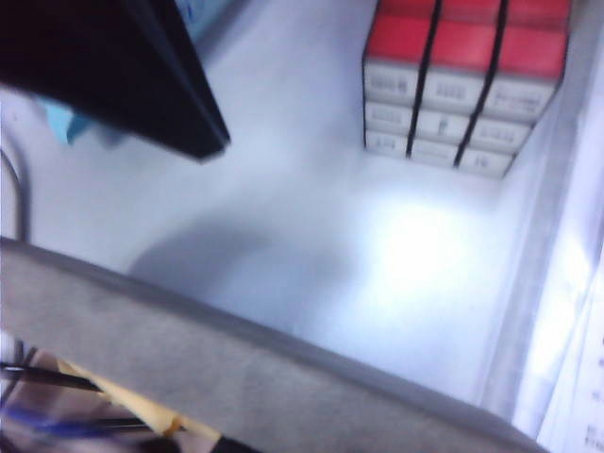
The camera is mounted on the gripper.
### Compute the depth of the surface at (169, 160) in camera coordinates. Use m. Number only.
0.198

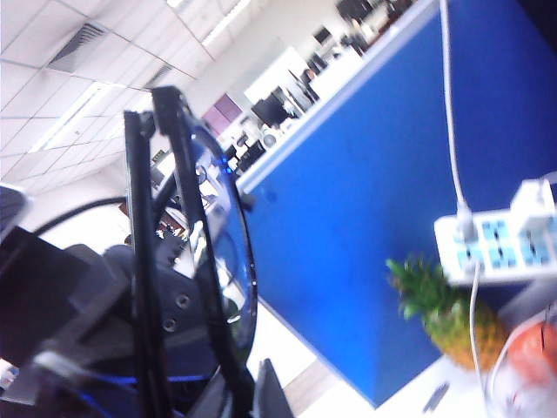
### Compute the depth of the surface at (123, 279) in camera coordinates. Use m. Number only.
0.152

